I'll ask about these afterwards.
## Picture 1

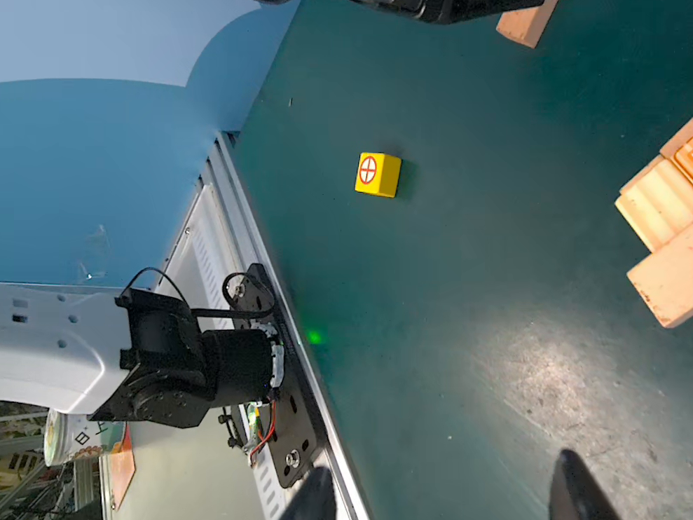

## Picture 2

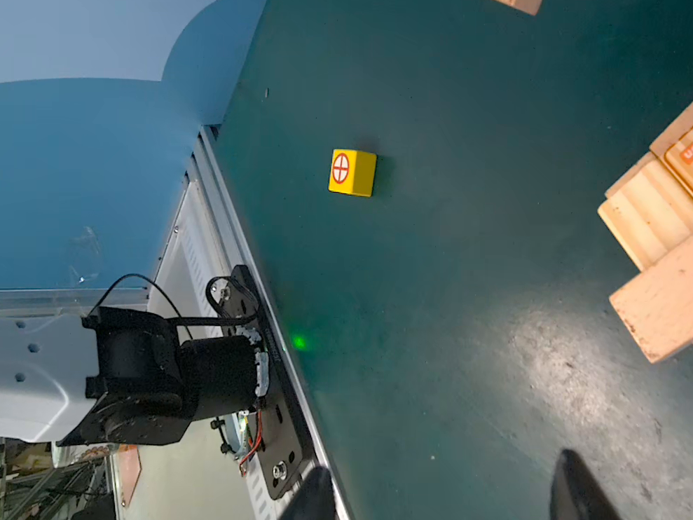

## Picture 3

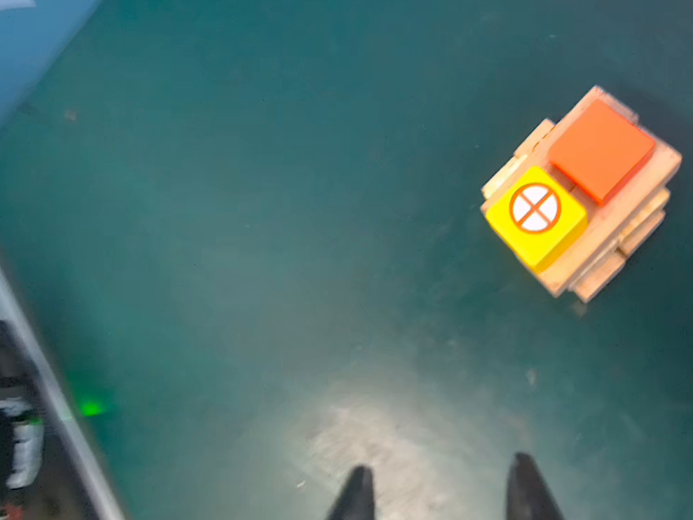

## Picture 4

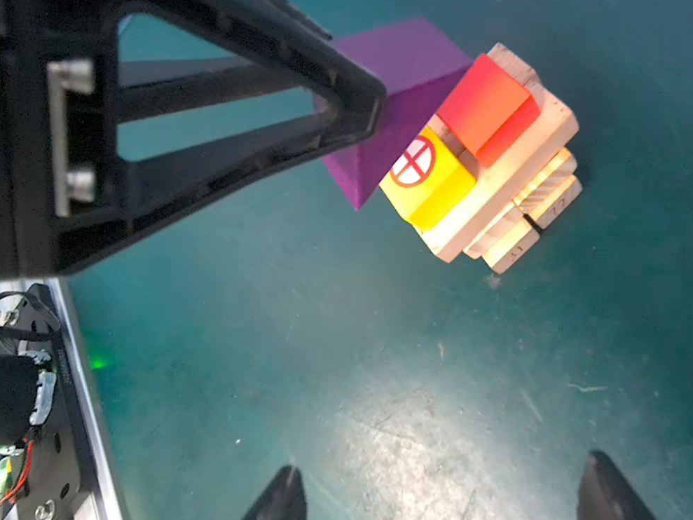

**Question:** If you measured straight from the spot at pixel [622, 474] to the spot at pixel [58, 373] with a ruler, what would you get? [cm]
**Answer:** Looks like 39.9 cm.

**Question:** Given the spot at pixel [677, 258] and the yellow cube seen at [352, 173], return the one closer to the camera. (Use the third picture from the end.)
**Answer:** Pretty sure it's the spot at pixel [677, 258].

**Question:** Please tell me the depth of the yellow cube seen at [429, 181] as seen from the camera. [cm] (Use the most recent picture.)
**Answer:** The yellow cube seen at [429, 181] sits about 17.4 cm away.

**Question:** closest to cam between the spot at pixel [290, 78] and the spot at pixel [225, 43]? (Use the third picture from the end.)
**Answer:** Closer: the spot at pixel [290, 78]

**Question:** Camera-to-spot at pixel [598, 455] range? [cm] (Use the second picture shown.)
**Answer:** Its depth is about 20.2 cm.

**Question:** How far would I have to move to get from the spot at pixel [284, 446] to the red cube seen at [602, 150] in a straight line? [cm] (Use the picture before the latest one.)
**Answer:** About 22.2 cm apart.

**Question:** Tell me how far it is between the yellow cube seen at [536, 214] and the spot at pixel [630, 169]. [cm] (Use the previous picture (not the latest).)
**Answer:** Close to 4.1 cm.

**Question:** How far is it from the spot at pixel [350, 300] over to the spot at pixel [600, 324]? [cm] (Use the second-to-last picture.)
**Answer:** Estimated: 13.7 cm.

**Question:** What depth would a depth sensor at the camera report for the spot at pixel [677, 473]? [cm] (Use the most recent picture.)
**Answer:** The depth is 15.7 cm.

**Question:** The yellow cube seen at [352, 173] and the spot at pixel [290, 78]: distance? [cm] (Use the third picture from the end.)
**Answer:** I get 16.6 cm.

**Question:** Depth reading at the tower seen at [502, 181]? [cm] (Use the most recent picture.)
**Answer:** 17.6 cm, roughly.

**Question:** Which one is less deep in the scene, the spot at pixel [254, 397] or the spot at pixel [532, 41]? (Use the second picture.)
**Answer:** The spot at pixel [532, 41] sits closer.

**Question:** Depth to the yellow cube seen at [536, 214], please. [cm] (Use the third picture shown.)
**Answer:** Looks like 17.8 cm.

